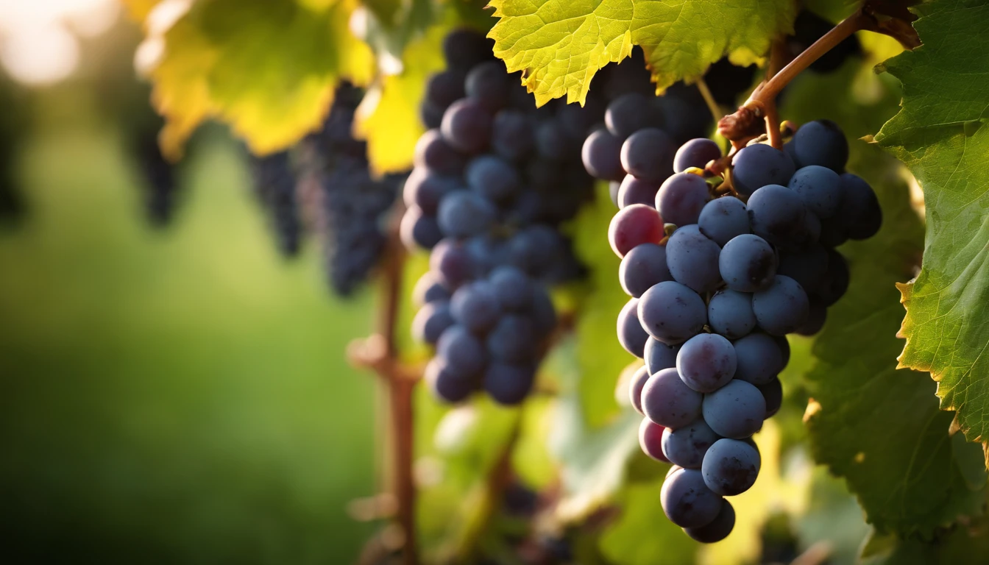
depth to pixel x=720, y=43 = 24.3 cm
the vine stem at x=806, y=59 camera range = 23.0 cm
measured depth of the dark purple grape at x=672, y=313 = 22.5 cm
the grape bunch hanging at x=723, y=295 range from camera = 23.0 cm
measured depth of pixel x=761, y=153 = 23.2 cm
